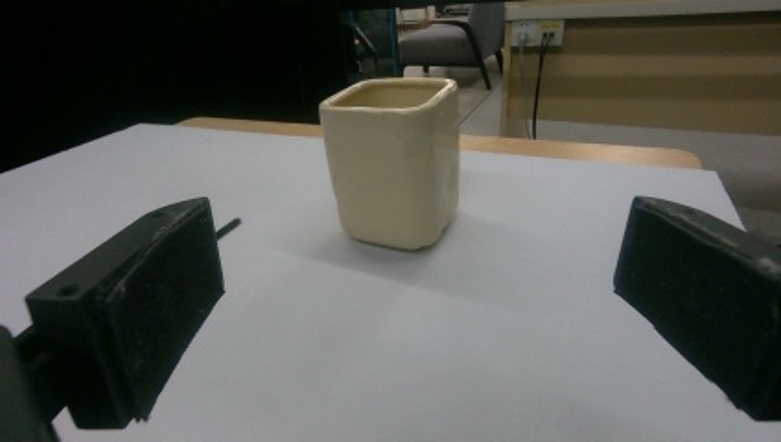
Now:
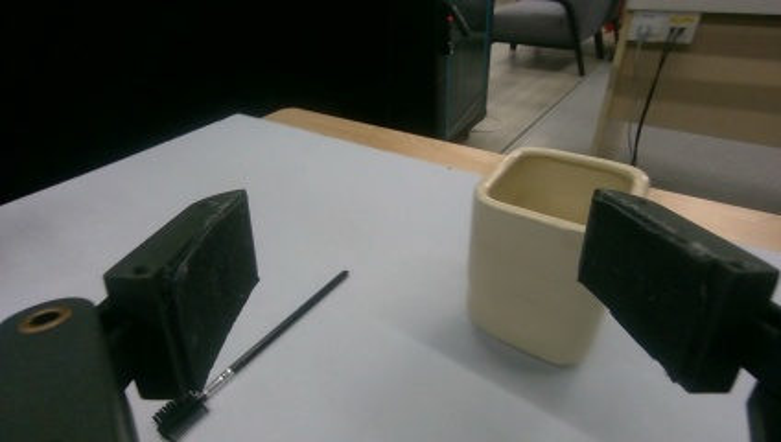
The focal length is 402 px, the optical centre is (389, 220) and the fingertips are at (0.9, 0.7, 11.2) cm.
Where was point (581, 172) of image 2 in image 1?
[413, 91]
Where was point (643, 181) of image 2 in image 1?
[449, 86]
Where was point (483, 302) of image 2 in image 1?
[348, 209]
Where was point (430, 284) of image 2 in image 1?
[314, 218]
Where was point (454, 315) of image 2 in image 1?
[334, 235]
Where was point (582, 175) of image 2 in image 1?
[415, 95]
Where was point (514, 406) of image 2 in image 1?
[379, 283]
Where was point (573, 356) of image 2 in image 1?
[430, 238]
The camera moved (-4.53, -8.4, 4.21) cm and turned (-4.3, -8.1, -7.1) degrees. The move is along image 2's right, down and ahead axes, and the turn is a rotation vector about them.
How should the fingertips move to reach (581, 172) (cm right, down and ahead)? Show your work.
Match in image 1: (413, 91)
Lens distortion: small
Corrected for the turn = (413, 91) rotated by (4.3, 8.1, 7.1) degrees = (491, 61)
Disparity in y = 61 - 172 = -111 px
Pixels from centre = 61 - 220 = -159 px
Depth = (focal length * move down - pixels from centre * move ahead) / disparity = (402 * (-8.4) - (-159) * 4.21) / (-111) = (-3376.8 - (-669.39)) / (-111) = -2707.41 / (-111) = 24.4 cm
Right of the camera = (x - centre x) * depth / focal length = (581 - 389) * 24.4 / 402 = 11.7 cm
Down from the camera = (y - centre y) * depth / focal length = (172 - 220) * 24.4 / 402 = -2.9 cm
From the fingertips = (right, down, depth) - fingertips = (11.7, -2.9, 24.4) - (0.9, 0.7, 11.2) = (10.8, -3.6, 13.2) cm
Would closing now pinch that exact spot? no
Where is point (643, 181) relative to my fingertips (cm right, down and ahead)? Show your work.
Match in image 1: (449, 86)
Lens distortion: small
Corrected for the turn = (449, 86) rotated by (4.3, 8.1, 7.1) degrees = (531, 59)
Disparity in y = 59 - 181 = -122 px
Pixels from centre = 59 - 220 = -161 px
Depth = (focal length * move down - pixels from centre * move ahead) / disparity = (402 * (-8.4) - (-161) * 4.21) / (-122) = (-3376.8 - (-677.81)) / (-122) = -2698.99 / (-122) = 22.1 cm
Right of the camera = (x - centre x) * depth / focal length = (643 - 389) * 22.1 / 402 = 14.0 cm
Down from the camera = (y - centre y) * depth / focal length = (181 - 220) * 22.1 / 402 = -2.1 cm
From the fingertips = (right, down, depth) - fingertips = (14.0, -2.1, 22.1) - (0.9, 0.7, 11.2) = (13.1, -2.8, 10.9) cm
Would closing now pinch that exact spot? no
